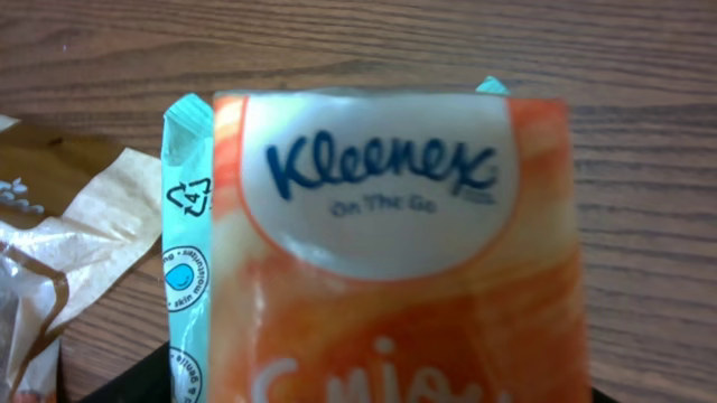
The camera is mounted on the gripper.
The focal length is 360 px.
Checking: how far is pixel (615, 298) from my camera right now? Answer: ~156mm
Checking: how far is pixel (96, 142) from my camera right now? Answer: ~210mm
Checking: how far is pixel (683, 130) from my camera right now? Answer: ~157mm
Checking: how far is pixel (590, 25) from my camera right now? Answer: ~167mm
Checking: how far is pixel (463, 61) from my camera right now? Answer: ~176mm
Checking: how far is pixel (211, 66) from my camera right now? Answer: ~201mm
